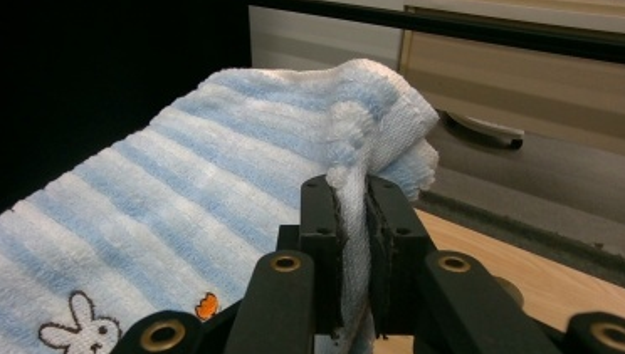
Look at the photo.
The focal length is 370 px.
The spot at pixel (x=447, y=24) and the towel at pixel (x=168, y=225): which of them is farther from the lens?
Looks like the spot at pixel (x=447, y=24).
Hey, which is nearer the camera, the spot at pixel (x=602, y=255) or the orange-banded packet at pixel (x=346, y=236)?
There isn't an orange-banded packet in this view.
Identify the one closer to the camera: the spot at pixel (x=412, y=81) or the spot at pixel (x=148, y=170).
The spot at pixel (x=148, y=170) is the nearer one.
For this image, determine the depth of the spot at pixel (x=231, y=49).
133 cm from the camera.
